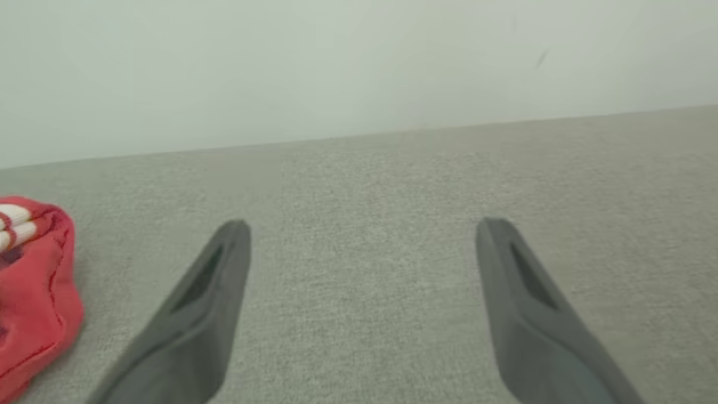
### How far from the camera would you say the point at <168, 54> is? No need to be exact.
51 cm

### Give me the range from the camera to the point at <428, 268>. No need to be exact.
25 cm

### distance camera the point at <709, 339>
No need to be exact.
21 cm

### From the camera, how far is the point at <21, 46>? No need to be exact.
49 cm

### What distance separates the point at <566, 207> from the camera? No need to be exact.
29 cm

### How much distance separates the camera from the point at <132, 53>? No need to be exact.
51 cm

### Compute the depth of the point at <535, 307> in camera coordinates. No need to be exact.
9 cm

